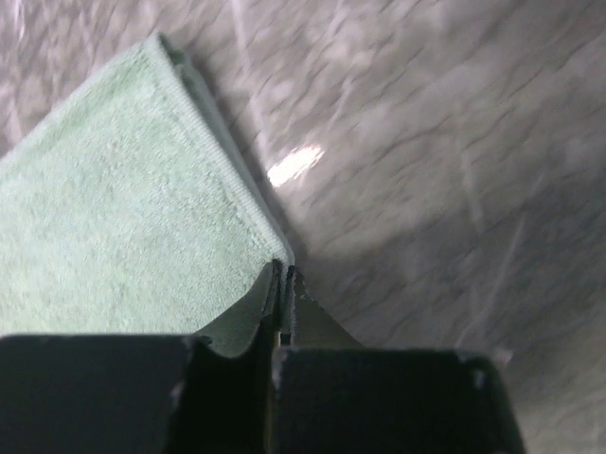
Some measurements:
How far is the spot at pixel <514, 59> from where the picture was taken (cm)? 12.3 cm
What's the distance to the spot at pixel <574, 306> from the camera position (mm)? 131 mm
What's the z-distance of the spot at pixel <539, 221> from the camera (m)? 0.130 m
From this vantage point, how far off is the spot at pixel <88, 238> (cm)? 16.5 cm
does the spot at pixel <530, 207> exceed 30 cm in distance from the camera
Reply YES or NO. NO
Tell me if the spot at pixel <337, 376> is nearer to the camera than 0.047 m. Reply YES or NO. YES
